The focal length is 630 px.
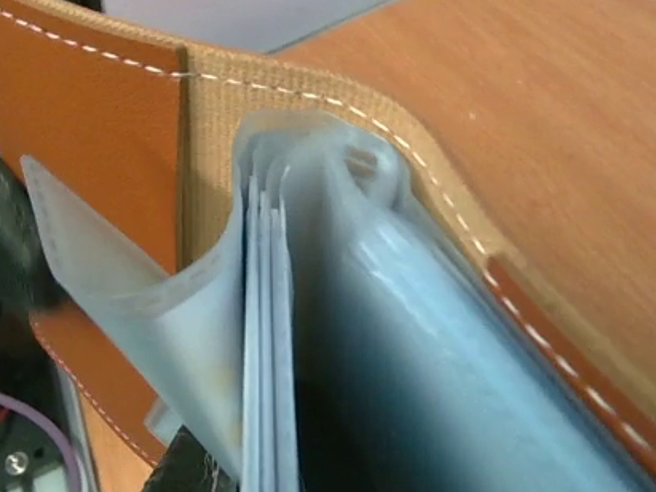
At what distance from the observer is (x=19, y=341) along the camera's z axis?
433 mm

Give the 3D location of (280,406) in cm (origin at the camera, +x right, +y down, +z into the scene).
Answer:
(-0.5, 1.6, 6.6)

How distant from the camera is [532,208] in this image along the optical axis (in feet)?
1.639

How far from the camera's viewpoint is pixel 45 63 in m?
0.089

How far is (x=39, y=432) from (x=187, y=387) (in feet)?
1.353

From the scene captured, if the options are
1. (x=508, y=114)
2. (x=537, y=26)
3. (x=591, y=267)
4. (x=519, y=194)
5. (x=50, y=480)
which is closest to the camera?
(x=50, y=480)

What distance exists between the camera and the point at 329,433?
0.074 m

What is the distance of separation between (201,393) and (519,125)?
1.720 feet

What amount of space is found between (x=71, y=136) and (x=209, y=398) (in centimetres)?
5.1

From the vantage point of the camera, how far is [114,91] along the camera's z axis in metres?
0.086

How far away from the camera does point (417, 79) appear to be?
0.606 meters

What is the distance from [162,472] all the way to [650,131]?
21.67 inches

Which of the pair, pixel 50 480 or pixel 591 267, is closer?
pixel 50 480

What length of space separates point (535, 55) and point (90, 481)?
0.523m

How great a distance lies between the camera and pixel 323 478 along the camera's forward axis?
2.56 inches

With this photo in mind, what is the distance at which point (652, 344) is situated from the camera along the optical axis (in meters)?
0.426

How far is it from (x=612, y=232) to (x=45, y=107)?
0.456 metres

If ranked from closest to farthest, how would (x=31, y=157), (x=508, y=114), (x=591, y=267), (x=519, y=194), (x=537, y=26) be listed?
1. (x=31, y=157)
2. (x=591, y=267)
3. (x=519, y=194)
4. (x=508, y=114)
5. (x=537, y=26)

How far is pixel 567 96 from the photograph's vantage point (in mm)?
564

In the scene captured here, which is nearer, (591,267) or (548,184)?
(591,267)

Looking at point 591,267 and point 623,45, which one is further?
point 623,45

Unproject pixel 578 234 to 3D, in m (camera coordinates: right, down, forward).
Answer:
(0.181, -0.010, 0.481)

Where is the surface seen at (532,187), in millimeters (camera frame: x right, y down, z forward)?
(159, -47, 511)
